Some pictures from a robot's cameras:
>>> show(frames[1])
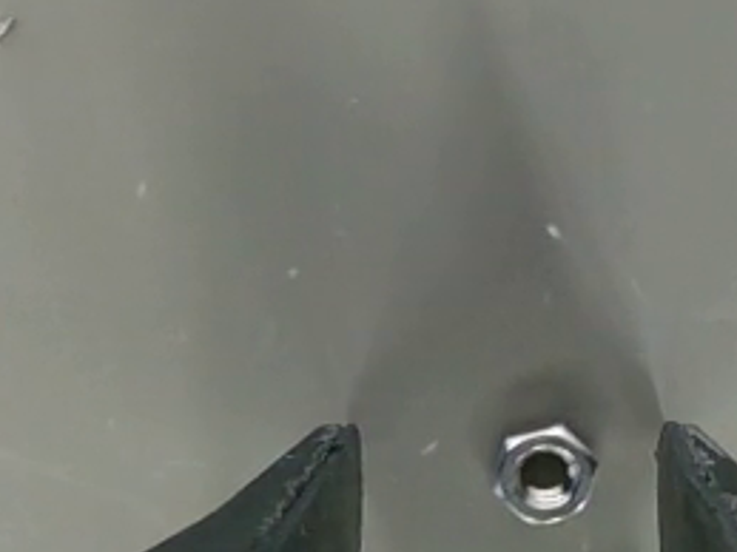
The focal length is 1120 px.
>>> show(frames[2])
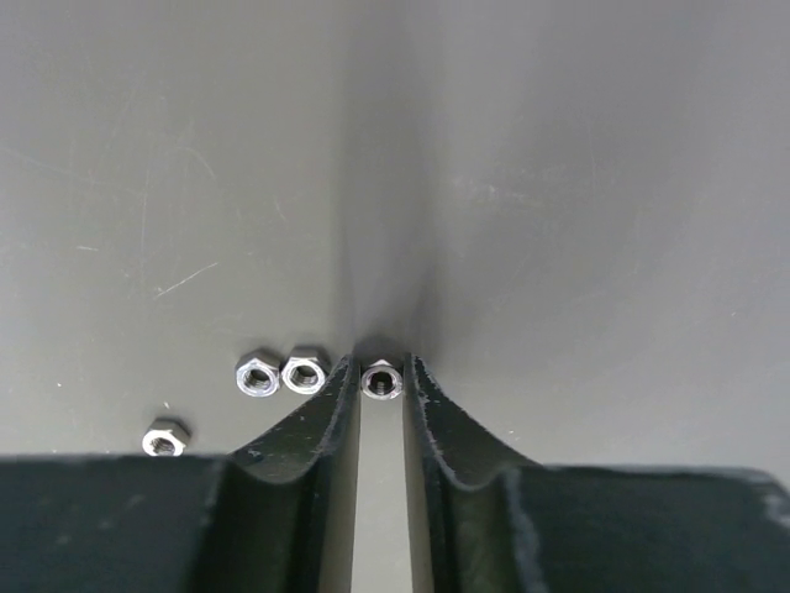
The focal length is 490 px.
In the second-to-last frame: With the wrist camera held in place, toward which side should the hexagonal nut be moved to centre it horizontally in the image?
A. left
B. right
A. left
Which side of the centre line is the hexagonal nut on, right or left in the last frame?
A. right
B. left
B. left
